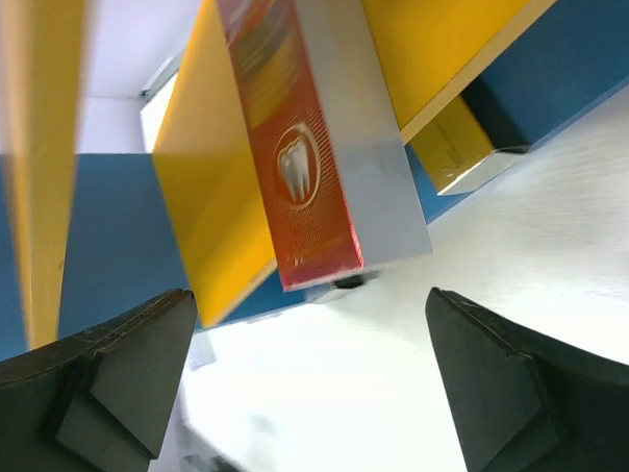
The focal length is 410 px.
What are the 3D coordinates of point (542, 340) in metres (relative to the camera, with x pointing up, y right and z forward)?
(-0.024, 0.052, 0.094)

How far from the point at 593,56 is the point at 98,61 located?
0.760 meters

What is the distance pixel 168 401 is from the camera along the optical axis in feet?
0.415

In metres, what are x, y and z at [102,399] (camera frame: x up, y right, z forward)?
(-0.035, -0.046, 0.087)

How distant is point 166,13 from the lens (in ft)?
1.984

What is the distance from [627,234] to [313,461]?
432 mm

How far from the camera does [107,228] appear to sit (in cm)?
37.5

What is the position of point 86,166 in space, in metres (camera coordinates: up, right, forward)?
(0.067, -0.219, 0.391)

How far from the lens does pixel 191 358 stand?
70.6 centimetres

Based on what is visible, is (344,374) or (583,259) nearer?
(583,259)

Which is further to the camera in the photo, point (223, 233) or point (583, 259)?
point (223, 233)

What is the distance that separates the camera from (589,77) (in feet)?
0.761

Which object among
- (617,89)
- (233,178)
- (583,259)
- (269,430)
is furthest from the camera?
(269,430)

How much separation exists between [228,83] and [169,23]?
44.6 cm

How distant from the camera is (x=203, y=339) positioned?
730mm

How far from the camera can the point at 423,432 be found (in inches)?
14.38

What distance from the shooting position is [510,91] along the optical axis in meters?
0.266

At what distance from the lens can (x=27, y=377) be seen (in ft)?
0.227

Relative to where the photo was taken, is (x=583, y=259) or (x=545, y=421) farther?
(x=583, y=259)

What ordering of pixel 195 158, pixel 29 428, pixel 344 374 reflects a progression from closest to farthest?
pixel 29 428
pixel 195 158
pixel 344 374

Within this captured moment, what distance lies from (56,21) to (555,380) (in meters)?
0.118

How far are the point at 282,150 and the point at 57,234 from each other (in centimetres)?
9.1

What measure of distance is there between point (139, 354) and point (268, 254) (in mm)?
171
